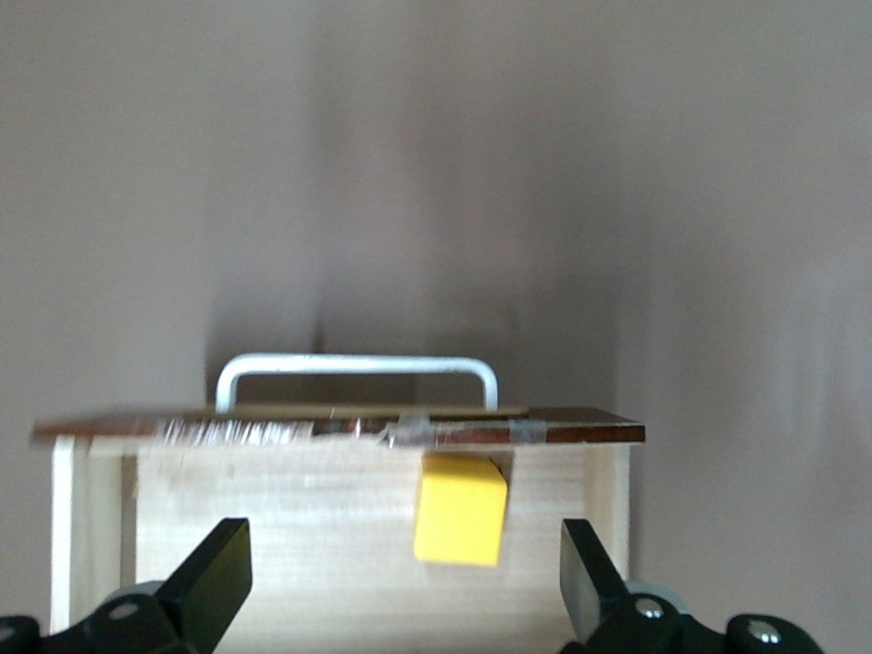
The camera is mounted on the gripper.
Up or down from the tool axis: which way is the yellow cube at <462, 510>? down
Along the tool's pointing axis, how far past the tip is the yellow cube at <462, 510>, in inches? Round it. about 6 in
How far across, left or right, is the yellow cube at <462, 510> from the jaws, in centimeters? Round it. 2 cm right
